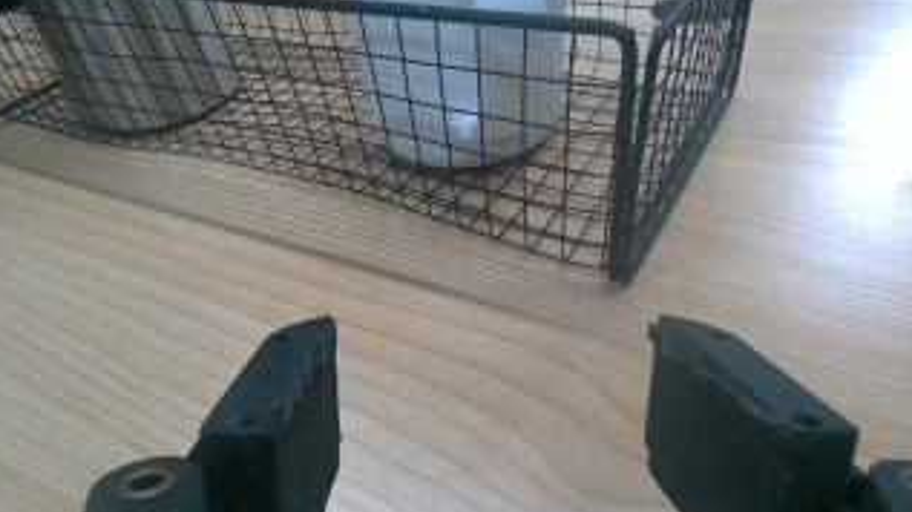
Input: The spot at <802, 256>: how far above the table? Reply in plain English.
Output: It's 0.0cm up.
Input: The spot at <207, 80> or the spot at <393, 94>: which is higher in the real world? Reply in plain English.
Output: It's the spot at <393, 94>.
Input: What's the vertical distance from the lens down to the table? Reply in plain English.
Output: It's 13.4cm up.
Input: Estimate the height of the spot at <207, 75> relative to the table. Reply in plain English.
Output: Its height is 1.8cm.
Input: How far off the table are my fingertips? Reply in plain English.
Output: I'd estimate 5.1cm.
